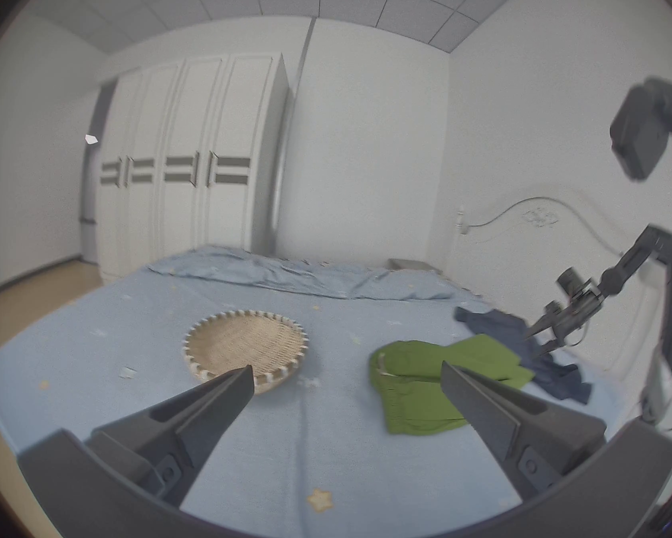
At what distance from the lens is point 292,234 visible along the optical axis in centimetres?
190.3

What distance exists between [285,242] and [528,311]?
1.896 metres

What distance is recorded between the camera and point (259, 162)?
128.4 cm

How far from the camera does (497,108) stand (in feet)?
3.194

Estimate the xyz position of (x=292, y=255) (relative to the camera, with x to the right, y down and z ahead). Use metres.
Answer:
(-0.411, -0.129, 1.949)

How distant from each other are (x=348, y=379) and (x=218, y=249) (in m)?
1.093

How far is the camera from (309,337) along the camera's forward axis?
0.592 m

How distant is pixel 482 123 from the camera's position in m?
1.151

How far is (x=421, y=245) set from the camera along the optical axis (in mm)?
2045

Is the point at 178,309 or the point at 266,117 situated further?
the point at 266,117

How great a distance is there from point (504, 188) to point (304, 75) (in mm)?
1954

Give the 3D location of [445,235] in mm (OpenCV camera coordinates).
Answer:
(979, -301, 1706)

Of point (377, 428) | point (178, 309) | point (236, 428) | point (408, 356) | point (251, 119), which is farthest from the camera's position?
point (251, 119)

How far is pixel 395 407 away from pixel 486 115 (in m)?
1.902

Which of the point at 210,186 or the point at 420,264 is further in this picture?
the point at 420,264

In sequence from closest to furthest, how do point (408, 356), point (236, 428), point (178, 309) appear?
1. point (236, 428)
2. point (408, 356)
3. point (178, 309)

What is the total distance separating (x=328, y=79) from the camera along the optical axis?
1532 mm

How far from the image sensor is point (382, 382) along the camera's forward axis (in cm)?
37.5

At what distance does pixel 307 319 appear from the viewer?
0.688m

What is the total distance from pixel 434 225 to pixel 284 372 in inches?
78.40

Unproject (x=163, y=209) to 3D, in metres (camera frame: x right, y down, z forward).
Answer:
(-1.270, -0.427, 1.233)

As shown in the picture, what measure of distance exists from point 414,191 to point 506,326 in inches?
60.43

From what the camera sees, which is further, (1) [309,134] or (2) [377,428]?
(1) [309,134]
